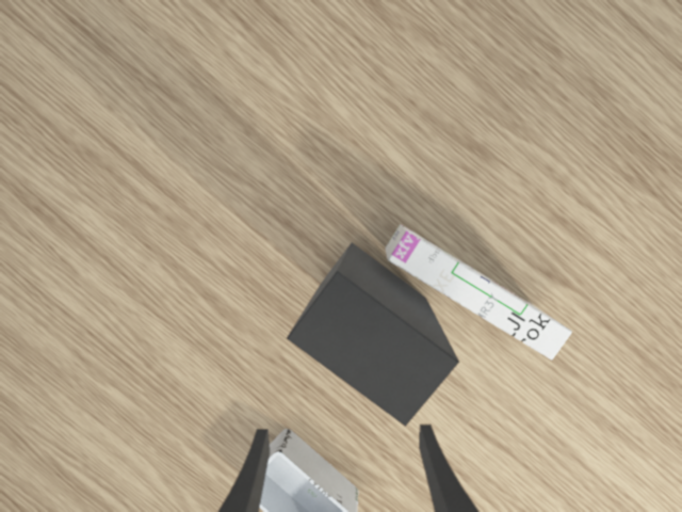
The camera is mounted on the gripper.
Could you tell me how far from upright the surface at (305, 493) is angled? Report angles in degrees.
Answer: About 90°.
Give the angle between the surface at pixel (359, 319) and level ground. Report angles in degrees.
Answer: About 0°.
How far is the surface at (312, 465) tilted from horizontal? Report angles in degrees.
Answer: About 90°.
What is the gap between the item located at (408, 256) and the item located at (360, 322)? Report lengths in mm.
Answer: About 11 mm.
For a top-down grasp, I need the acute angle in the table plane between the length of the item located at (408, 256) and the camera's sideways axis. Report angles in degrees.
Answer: About 31°.
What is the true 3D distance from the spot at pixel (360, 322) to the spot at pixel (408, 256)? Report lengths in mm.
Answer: About 76 mm.
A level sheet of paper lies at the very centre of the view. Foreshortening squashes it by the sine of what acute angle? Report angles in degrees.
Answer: About 81°.
